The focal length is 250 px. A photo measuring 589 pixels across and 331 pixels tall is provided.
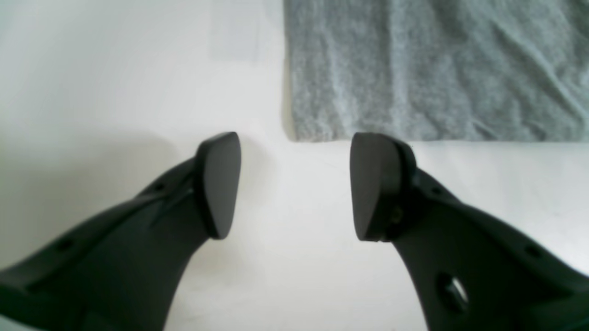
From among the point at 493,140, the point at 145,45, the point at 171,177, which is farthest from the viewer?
the point at 145,45

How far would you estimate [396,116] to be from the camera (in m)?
0.159

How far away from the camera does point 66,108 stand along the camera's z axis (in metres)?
0.191

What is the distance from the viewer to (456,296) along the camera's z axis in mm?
68

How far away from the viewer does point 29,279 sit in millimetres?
44

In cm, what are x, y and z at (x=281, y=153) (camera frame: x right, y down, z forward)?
(-1.2, -0.9, 16.4)

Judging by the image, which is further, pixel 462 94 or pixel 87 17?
pixel 87 17

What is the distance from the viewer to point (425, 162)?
0.508 feet

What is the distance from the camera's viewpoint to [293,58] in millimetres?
173

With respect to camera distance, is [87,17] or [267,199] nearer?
[267,199]

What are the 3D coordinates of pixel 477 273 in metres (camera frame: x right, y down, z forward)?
(0.042, 0.025, 0.059)

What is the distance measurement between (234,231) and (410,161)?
0.396 feet

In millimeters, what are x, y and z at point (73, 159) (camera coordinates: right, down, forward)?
(-168, -6, 184)

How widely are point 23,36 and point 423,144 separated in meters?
0.334

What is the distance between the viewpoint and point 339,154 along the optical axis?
160 mm

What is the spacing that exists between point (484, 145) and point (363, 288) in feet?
0.378

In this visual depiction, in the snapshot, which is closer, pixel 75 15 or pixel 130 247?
pixel 130 247

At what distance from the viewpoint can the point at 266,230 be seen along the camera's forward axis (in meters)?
0.159

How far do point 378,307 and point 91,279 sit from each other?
14.1 cm

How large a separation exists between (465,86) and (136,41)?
240mm

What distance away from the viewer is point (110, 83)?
0.189 meters

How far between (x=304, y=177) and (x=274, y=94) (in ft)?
0.200

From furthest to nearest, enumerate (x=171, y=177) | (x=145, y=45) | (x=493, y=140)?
1. (x=145, y=45)
2. (x=493, y=140)
3. (x=171, y=177)
